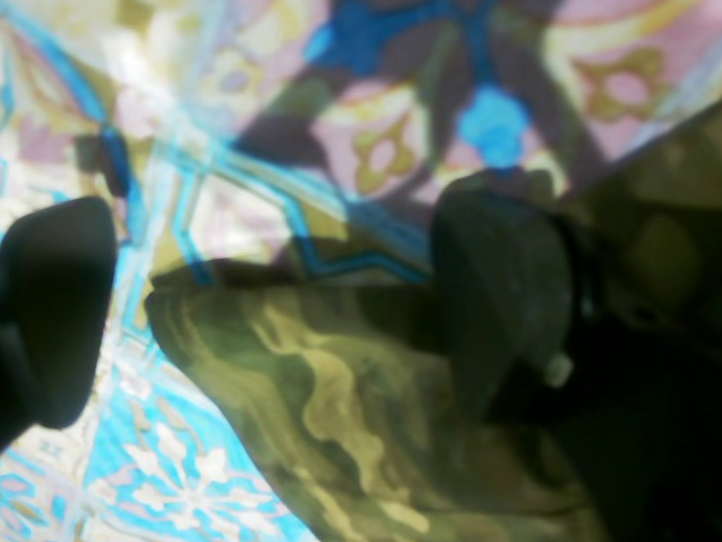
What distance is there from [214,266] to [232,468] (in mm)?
82

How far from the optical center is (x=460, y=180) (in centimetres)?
11.0

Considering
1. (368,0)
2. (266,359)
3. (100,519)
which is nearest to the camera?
(368,0)

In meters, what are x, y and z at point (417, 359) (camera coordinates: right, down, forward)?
(0.013, 0.021, 0.131)

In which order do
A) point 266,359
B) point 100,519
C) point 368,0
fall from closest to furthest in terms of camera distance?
point 368,0, point 266,359, point 100,519

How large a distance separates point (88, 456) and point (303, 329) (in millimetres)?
122

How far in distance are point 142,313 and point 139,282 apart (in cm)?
1.1

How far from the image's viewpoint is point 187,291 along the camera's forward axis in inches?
5.54

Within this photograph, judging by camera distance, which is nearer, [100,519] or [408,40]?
[408,40]

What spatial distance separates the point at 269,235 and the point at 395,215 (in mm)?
31

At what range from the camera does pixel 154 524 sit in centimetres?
21.2

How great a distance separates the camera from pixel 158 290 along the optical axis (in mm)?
143

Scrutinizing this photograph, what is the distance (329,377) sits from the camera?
14.1 cm

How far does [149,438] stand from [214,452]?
25 mm

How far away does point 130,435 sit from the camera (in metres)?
0.182

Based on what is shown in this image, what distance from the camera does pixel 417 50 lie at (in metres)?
0.098

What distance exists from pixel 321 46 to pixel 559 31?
0.041m

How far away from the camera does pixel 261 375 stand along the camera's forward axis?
0.476ft

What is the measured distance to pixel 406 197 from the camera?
0.114m

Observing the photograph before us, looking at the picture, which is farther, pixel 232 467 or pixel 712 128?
pixel 232 467

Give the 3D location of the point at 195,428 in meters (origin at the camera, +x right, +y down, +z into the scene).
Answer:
(-0.054, 0.052, 0.172)

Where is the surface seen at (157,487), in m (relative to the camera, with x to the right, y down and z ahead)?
(-0.077, 0.082, 0.197)

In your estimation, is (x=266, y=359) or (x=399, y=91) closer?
(x=399, y=91)
